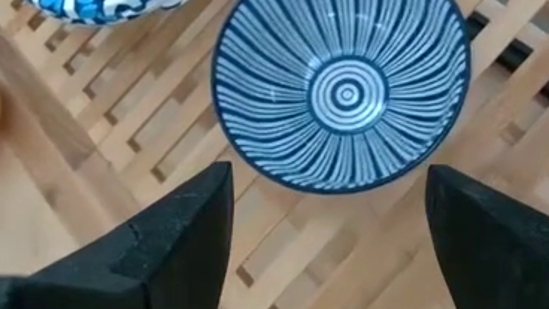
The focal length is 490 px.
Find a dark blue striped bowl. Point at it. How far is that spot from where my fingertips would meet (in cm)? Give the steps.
Where the fingertips would meet: at (335, 184), depth ~ 10.9 cm
Dark blue striped bowl: at (343, 73), depth ~ 27.0 cm
Ahead = object depth - fingertip depth = 27.0 - 10.9 = 16.1 cm
Right of the fingertips ~ 2.0 cm
Down from the fingertips ~ -3.4 cm
Distance = sqrt(ahead**2 + right**2 + down**2) = sqrt(16.1**2 + 2.0**2 + (-3.4)**2) = 16.6 cm
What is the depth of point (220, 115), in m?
0.228
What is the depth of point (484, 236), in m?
0.081
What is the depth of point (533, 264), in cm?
6.8
